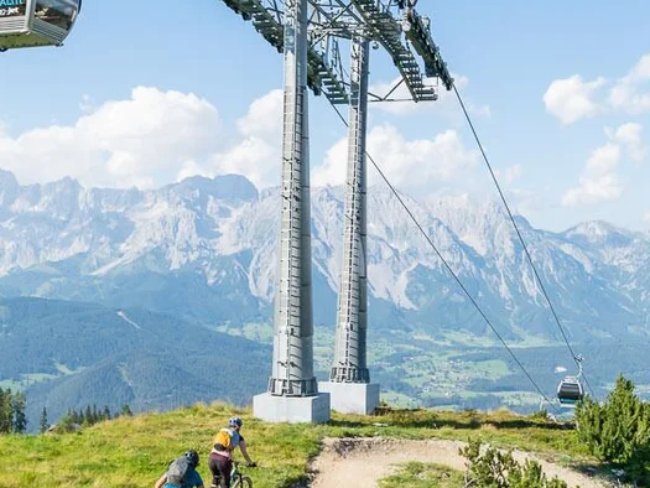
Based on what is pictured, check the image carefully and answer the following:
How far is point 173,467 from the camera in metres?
15.7

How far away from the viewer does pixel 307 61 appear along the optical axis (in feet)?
118

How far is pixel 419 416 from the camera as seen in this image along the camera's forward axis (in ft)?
128

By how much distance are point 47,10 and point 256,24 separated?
19.5 m

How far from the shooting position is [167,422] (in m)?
34.8

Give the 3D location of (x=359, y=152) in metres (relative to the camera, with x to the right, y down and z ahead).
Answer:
(1.39, -3.78, 39.21)

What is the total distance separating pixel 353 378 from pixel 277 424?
325 inches

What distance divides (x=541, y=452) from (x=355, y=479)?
7813 millimetres

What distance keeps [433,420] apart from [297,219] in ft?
36.3

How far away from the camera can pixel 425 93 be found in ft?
144

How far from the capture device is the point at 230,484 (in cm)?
2009

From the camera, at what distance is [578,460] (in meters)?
29.0

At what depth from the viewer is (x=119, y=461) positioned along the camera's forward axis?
24965mm

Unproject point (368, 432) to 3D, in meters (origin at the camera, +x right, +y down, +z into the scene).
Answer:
(1.39, 6.13, 31.56)

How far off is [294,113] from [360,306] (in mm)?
11066

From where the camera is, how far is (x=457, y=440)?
31662mm

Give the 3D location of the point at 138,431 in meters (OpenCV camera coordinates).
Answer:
(-6.26, 6.21, 32.11)
